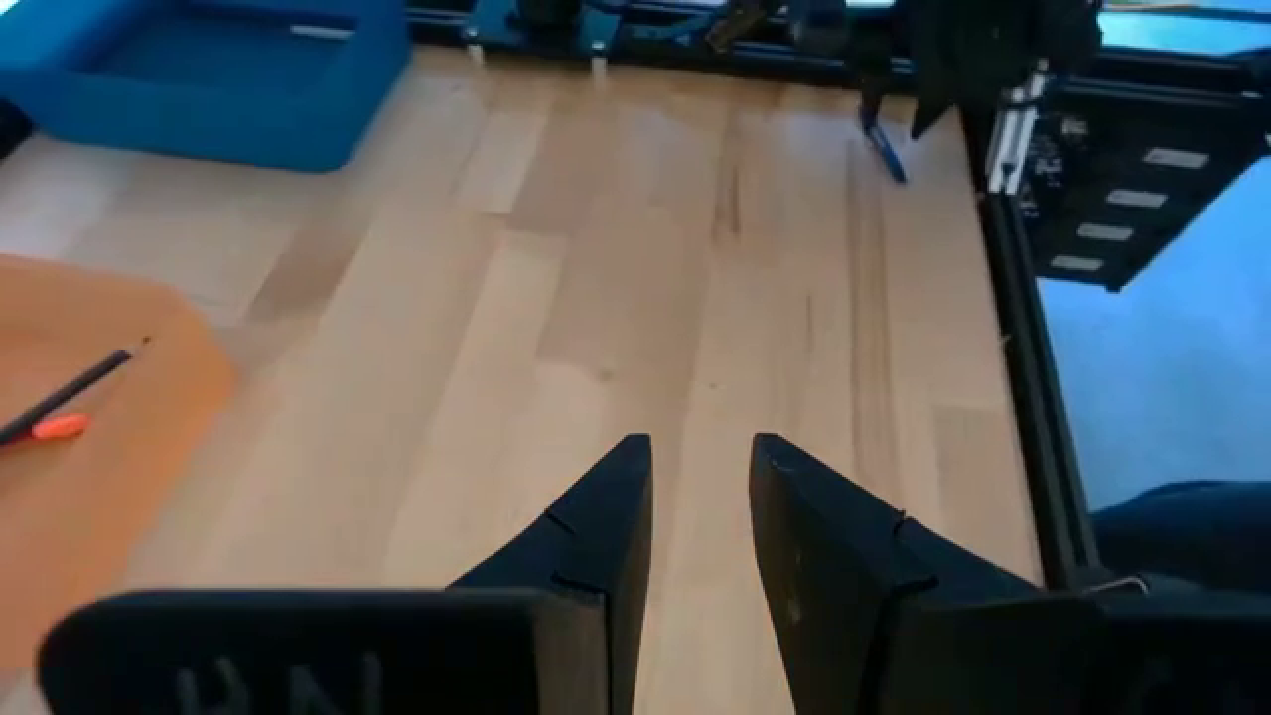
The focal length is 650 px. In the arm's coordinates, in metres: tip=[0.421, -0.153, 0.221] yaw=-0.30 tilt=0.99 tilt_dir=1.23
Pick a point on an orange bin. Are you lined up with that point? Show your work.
Orange bin: pixel (86, 485)
Going straight down, the gripper lands at: (635, 701)
Error right in the picture ≈ -0.256 m
Error up in the picture ≈ 0.080 m
Picture right, in the arm's axes = (cos(yaw), sin(yaw)) = (cos(-0.30), sin(-0.30)) = (0.955, -0.296)
Picture up, in the arm's axes = (-sin(yaw), cos(yaw)) = (0.296, 0.955)
Move = error right × picture right + error up × picture up = -0.256 × (0.955, -0.296) + 0.080 × (0.296, 0.955) = (-0.221, 0.152) m
New position = tip + move = (0.421, -0.153) + (-0.221, 0.152) = (0.200, -0.001) m
Length of the move = √((-0.221)² + 0.152²) = 0.268 m
Lined up (within 0.02 m)? 0.268 ≥ 0.02, so no
